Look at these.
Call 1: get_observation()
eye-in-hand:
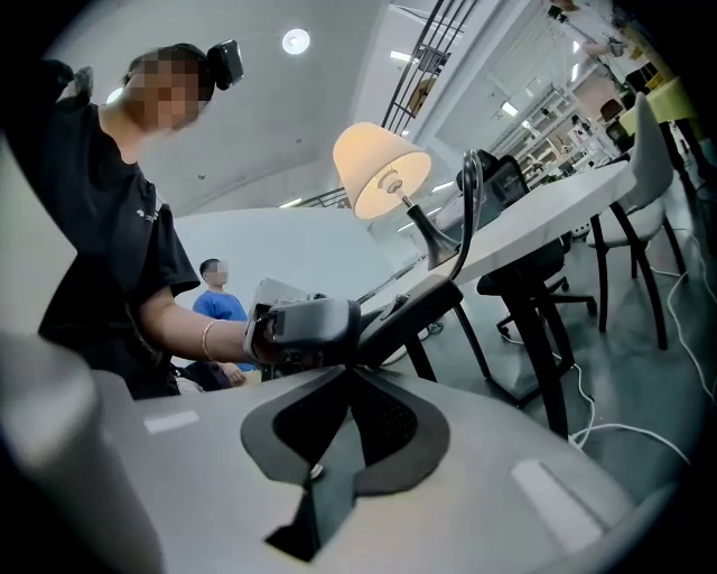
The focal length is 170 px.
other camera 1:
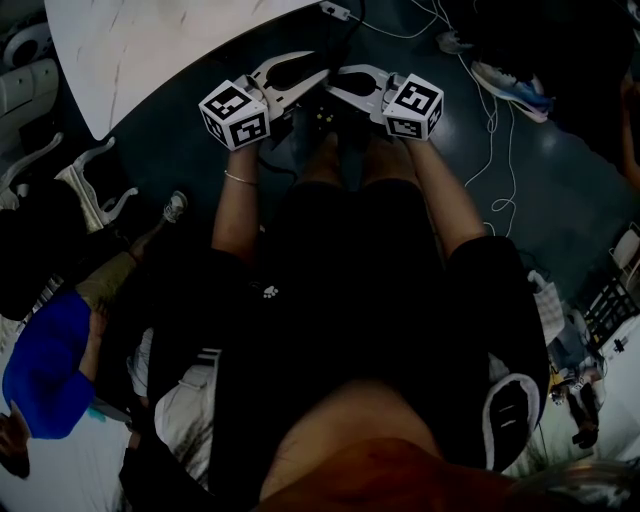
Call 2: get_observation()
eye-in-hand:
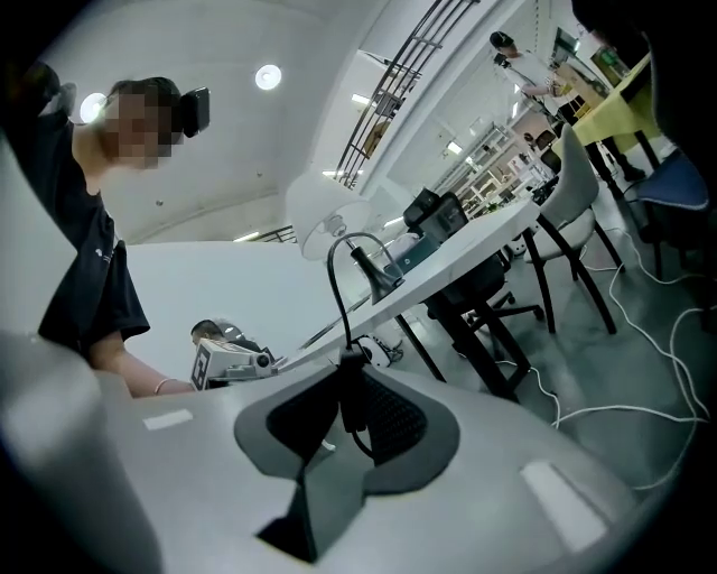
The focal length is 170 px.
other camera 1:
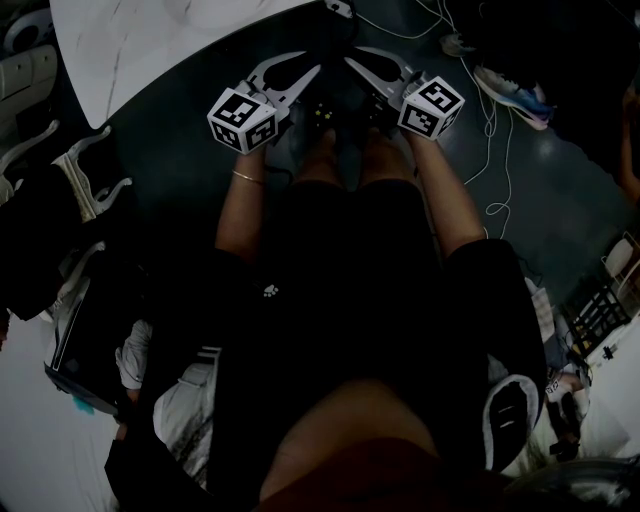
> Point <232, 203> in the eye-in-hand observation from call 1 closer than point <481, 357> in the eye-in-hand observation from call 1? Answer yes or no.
No
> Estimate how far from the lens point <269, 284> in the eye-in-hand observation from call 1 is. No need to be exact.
0.2 m
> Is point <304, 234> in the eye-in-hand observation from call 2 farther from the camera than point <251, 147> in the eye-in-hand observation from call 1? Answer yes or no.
No
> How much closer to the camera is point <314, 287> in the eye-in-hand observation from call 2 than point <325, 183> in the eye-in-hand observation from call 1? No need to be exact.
3.0 m
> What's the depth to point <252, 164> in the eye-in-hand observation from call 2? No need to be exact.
3.5 m
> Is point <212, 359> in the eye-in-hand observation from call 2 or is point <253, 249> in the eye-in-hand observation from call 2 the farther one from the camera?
Point <253, 249> in the eye-in-hand observation from call 2
